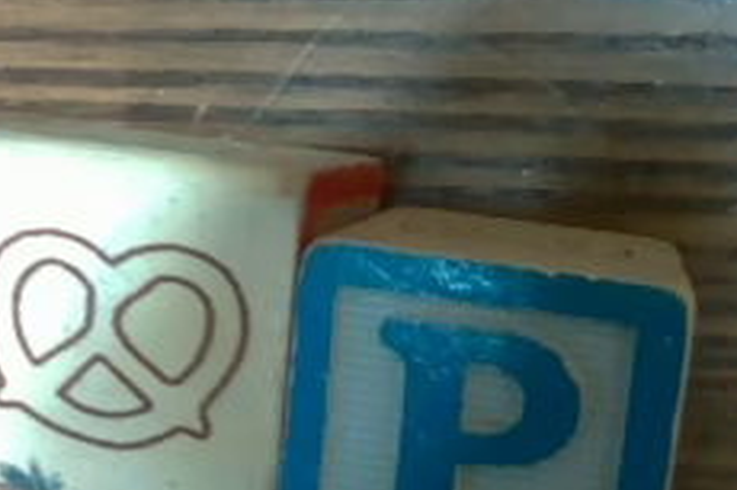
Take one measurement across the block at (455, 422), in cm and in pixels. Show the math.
Physical size ≈ 2.8 cm
Edges: (293, 399), (671, 453)
Size in pixels = √((671 - 293)² + (453 - 399)²) = 382 px
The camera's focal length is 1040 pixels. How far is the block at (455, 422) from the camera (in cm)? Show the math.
Distance = focal length × physical size / size in pixels = 1040 × 2.8 / 382 = 7.6 cm
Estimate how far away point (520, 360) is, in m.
0.08
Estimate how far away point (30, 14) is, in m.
0.11
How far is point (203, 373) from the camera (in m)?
0.08
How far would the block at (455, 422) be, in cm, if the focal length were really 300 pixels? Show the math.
Distance = focal length × physical size / size in pixels = 300 × 2.8 / 382 = 2.2 cm
